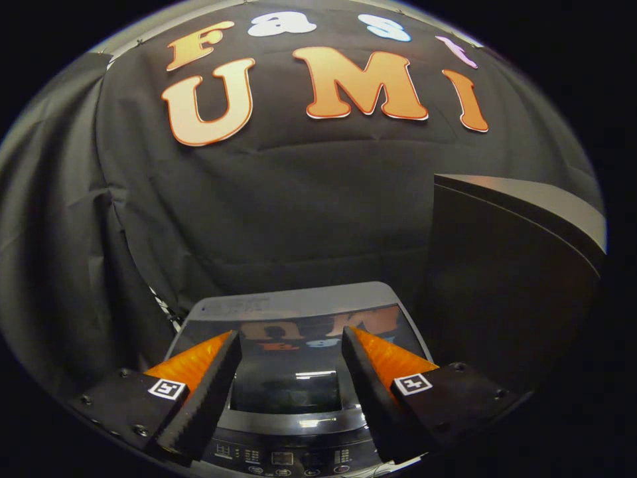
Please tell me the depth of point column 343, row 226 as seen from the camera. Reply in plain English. The range from the camera to point column 343, row 226 is 65.1 centimeters.
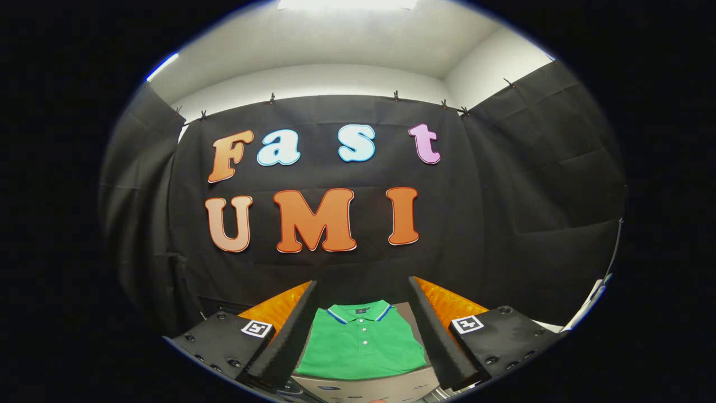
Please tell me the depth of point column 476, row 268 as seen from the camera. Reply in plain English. The range from the camera to point column 476, row 268 is 102.7 centimeters.
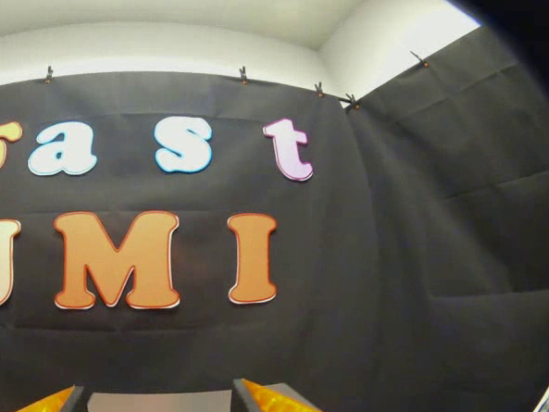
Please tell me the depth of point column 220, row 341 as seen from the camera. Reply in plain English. The range from the camera to point column 220, row 341 is 83.6 centimeters.
